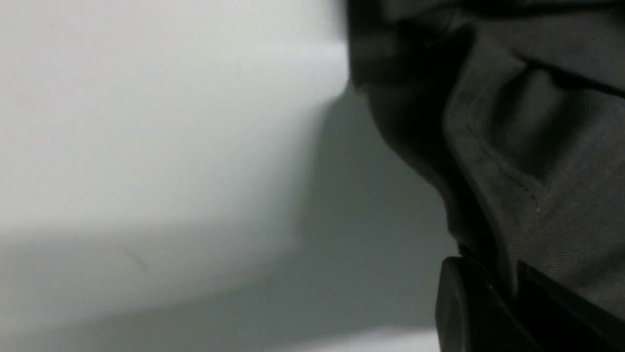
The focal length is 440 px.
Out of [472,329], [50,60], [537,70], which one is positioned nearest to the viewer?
[472,329]

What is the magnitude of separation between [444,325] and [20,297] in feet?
0.501

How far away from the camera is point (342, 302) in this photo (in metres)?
0.208

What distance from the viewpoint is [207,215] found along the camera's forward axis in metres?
0.186

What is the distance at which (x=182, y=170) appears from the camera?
181 millimetres

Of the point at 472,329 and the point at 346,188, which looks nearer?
the point at 472,329

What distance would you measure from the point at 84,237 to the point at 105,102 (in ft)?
0.174

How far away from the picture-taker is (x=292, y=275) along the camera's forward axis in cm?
20.0

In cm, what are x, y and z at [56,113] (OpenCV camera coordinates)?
(-9.6, -2.6, 16.6)

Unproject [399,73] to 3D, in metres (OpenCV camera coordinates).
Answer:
(0.038, -0.048, 0.197)

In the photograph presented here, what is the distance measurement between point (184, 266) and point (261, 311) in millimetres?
41

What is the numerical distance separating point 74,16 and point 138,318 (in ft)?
0.391

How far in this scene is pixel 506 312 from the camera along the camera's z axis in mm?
91

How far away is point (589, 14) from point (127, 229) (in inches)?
9.12

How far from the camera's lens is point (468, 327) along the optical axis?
8.7 cm

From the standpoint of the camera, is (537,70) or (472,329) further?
(537,70)

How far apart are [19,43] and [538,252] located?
233 millimetres

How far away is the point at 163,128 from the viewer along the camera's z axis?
17.7cm

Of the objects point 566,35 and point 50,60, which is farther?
point 566,35

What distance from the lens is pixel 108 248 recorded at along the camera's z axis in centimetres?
17.5

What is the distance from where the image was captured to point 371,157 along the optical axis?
0.203 m

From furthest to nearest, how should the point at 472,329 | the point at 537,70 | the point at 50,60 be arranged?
the point at 537,70
the point at 50,60
the point at 472,329

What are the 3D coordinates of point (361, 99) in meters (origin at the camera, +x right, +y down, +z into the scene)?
(0.021, -0.037, 0.199)
